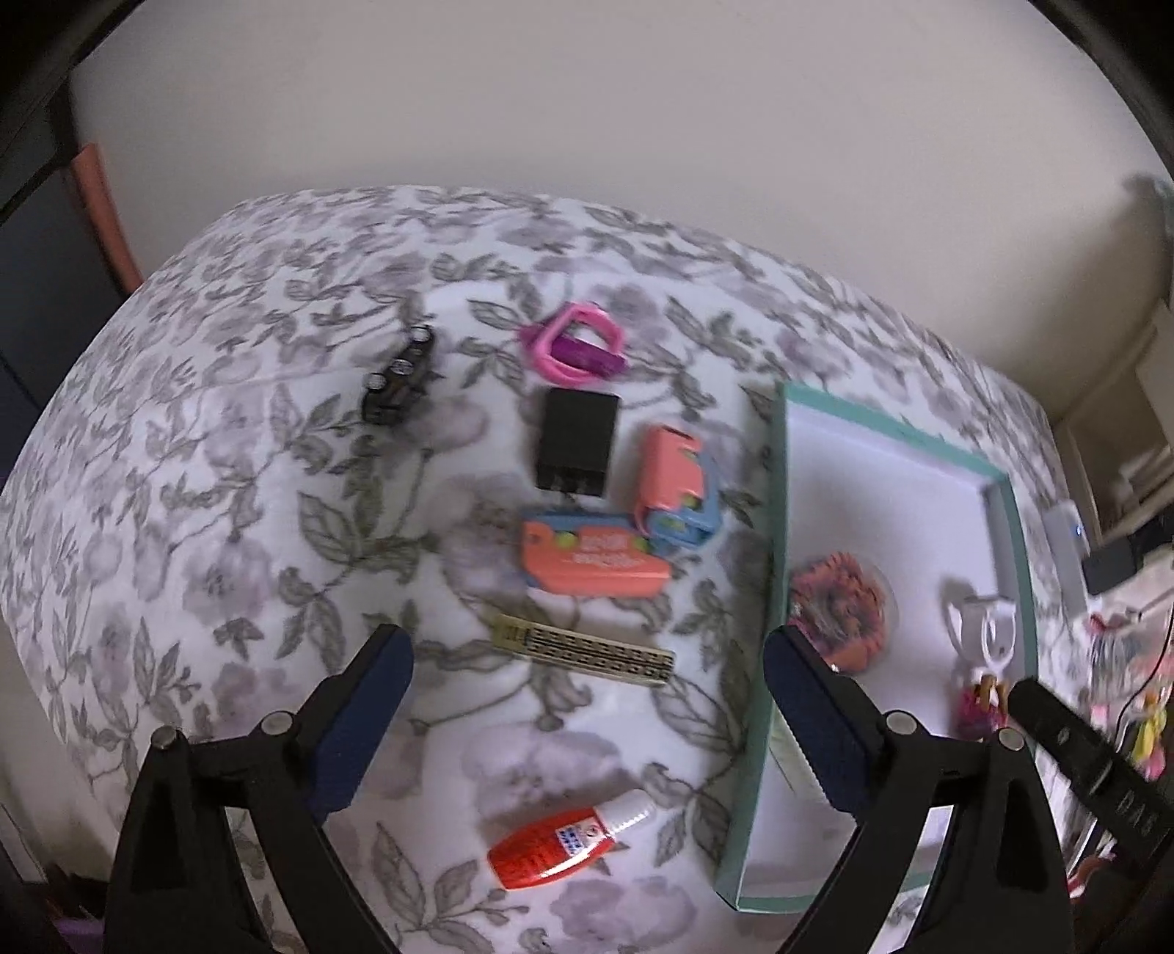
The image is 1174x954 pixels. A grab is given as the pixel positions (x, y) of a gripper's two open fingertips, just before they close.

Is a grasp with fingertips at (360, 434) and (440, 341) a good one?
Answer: Yes

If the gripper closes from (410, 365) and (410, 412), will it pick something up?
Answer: No

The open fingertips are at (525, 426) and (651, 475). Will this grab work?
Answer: No

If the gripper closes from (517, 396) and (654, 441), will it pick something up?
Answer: Yes

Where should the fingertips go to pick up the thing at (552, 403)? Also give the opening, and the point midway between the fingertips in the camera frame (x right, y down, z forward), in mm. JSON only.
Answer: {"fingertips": [[521, 442], [630, 458]], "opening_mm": 62, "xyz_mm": [-5, -30, 251]}

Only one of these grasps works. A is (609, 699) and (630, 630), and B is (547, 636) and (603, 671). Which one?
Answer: A

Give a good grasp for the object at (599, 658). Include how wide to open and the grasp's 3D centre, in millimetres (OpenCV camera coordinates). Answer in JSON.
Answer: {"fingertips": [[572, 695], [590, 617]], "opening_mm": 38, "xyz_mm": [-2, 70, 201]}

